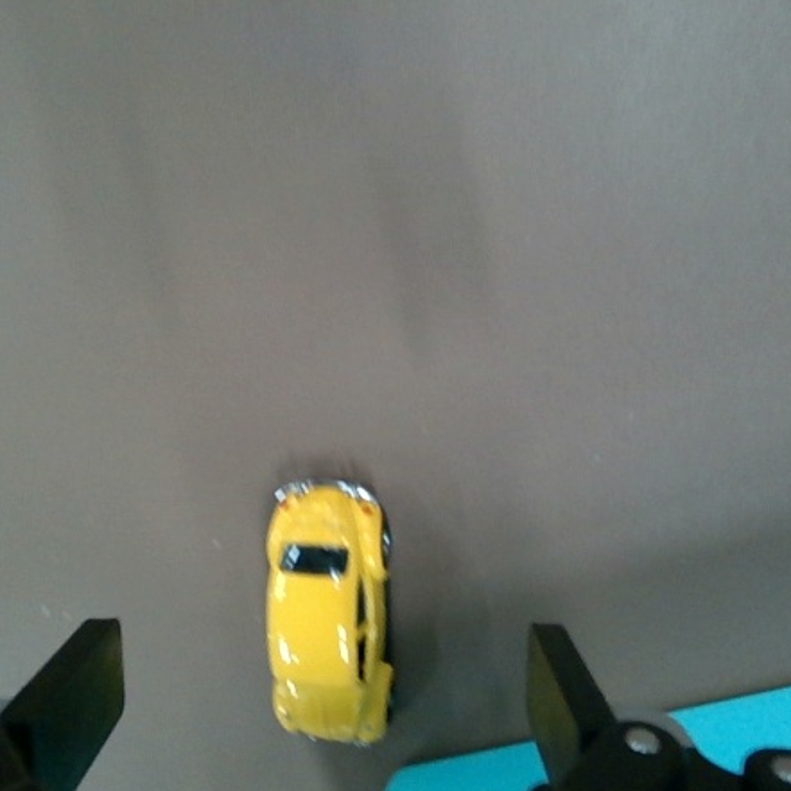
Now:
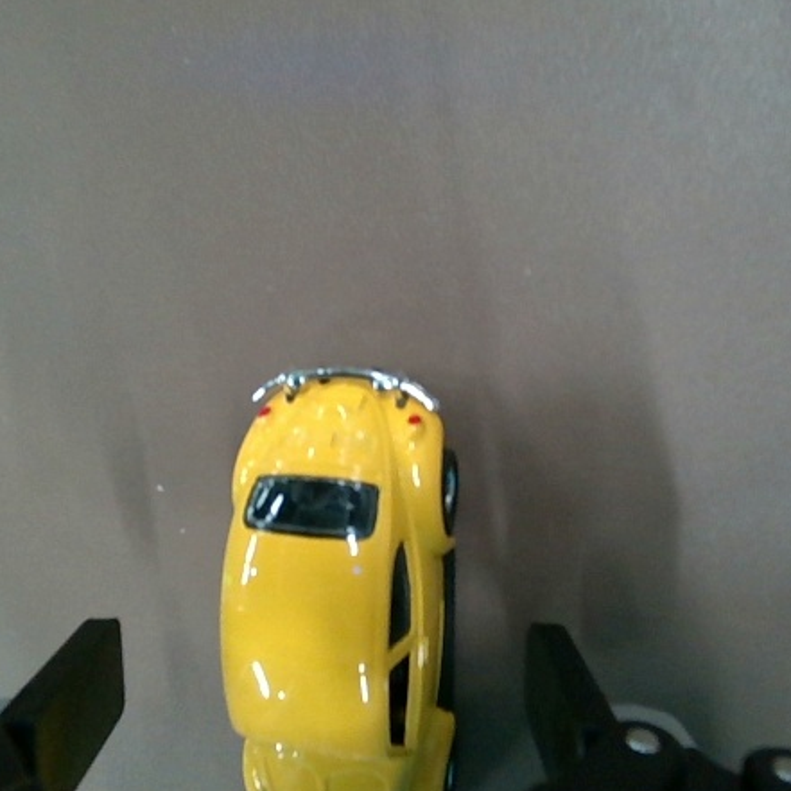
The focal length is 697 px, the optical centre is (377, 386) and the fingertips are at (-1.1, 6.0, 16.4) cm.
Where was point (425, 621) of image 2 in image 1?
[375, 616]
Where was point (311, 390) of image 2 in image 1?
[309, 493]
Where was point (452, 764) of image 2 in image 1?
[392, 693]
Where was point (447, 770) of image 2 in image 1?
[389, 696]
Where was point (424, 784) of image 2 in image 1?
[376, 704]
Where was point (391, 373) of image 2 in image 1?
[351, 483]
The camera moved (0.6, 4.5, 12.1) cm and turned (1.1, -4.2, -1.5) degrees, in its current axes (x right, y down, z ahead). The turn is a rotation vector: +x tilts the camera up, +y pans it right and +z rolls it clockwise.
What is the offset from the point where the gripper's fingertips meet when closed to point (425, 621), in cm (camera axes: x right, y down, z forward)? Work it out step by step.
Same point in image 1: (375, 616)
Lens distortion: small
Corrected for the turn = (375, 616) rotated by (-1.1, 4.2, 1.5) degrees = (420, 632)
Shift in y = 632 - 621 = 11 px
Pixels from centre = 632 - 386 = 246 px
Depth = (focal length * move down - pixels from centre * move ahead) / shift = (697 * 4.5 - 246 * 12.1) / 11 = (3136.5 - 2976.6) / 11 = 159.9 / 11 = 14.5 cm
Right of the camera = (x - centre x) * depth / focal length = (425 - 377) * 14.5 / 697 = 1.0 cm
Down from the camera = (y - centre y) * depth / focal length = (621 - 386) * 14.5 / 697 = 4.9 cm
Offset = (right, down, depth) - fingertips = (1.0, 4.9, 14.5) - (-1.1, 6.0, 16.4) = (2.1, -1.1, -1.9) cm
Between the fingers? maybe
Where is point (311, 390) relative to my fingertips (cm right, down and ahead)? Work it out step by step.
Same point in image 1: (309, 493)
Lens distortion: small
Corrected for the turn = (309, 493) rotated by (-1.1, 4.2, 1.5) degrees = (357, 505)
Shift in y = 505 - 390 = 115 px
Pixels from centre = 505 - 386 = 119 px
Depth = (focal length * move down - pixels from centre * move ahead) / shift = (697 * 4.5 - 119 * 12.1) / 115 = (3136.5 - 1439.9) / 115 = 1696.6 / 115 = 14.8 cm
Right of the camera = (x - centre x) * depth / focal length = (311 - 377) * 14.8 / 697 = -1.4 cm
Down from the camera = (y - centre y) * depth / focal length = (390 - 386) * 14.8 / 697 = 0.1 cm
Offset = (right, down, depth) - fingertips = (-1.4, 0.1, 14.8) - (-1.1, 6.0, 16.4) = (-0.3, -5.9, -1.6) cm
Between the fingers? no
